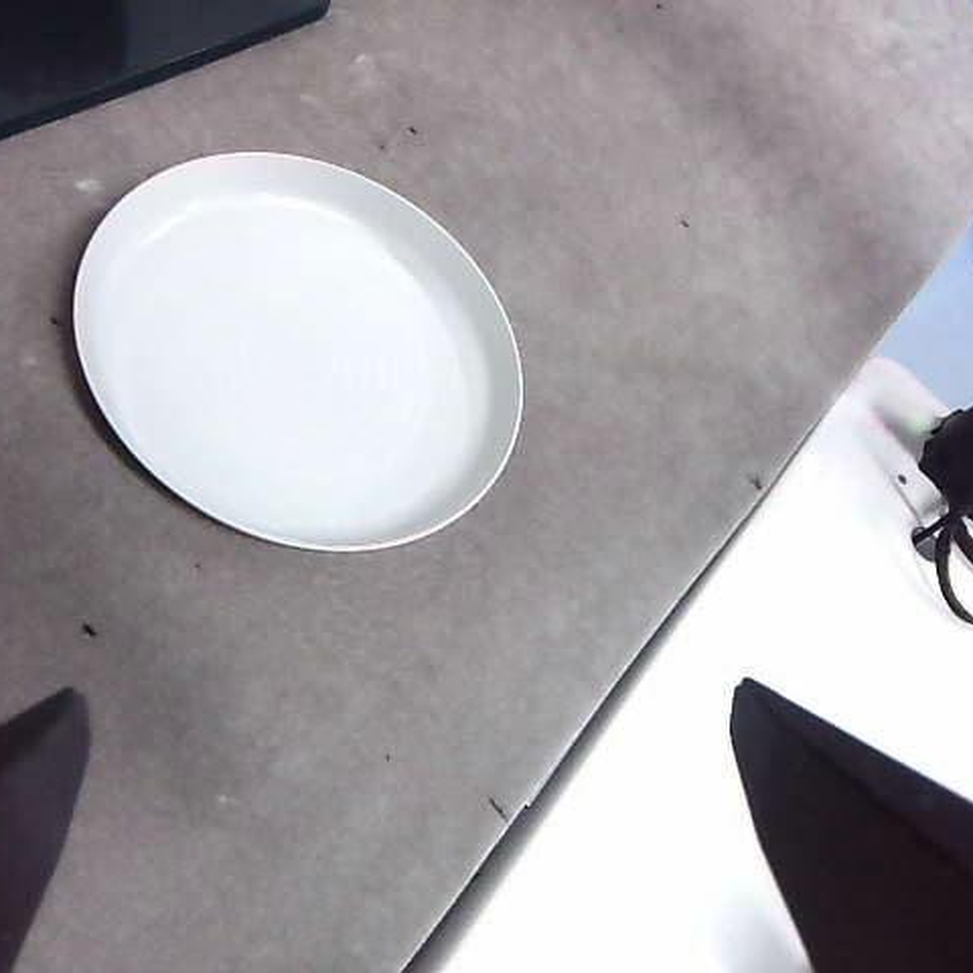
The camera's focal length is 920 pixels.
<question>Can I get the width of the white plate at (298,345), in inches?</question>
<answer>7.3 inches.</answer>
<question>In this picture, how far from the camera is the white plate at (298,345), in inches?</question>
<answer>15.2 inches.</answer>
